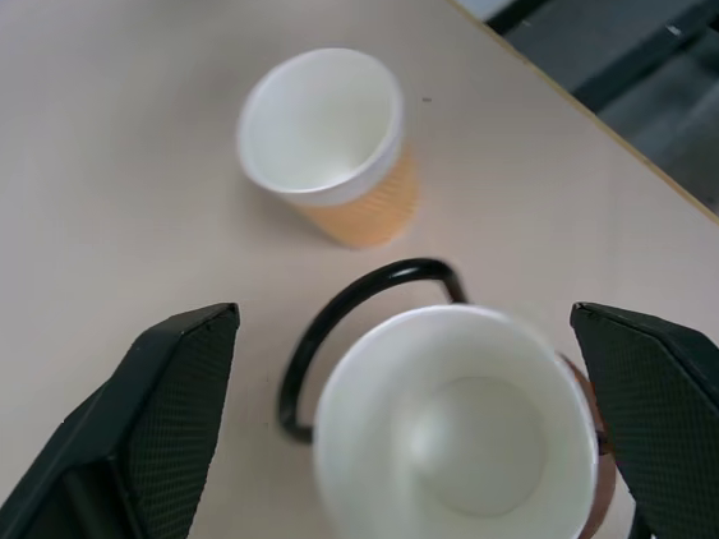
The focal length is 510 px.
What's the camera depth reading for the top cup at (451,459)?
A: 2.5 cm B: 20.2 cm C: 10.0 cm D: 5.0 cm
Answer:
B
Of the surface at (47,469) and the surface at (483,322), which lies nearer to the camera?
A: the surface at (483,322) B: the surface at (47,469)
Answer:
B
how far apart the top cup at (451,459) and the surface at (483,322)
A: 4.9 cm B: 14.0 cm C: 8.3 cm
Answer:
C
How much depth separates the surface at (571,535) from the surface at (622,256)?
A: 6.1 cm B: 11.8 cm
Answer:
B
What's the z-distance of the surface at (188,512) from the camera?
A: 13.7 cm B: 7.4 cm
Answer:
B
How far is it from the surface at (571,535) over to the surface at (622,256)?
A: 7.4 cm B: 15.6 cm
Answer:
B
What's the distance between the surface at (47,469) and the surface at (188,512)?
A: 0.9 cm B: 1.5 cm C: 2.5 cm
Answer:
C
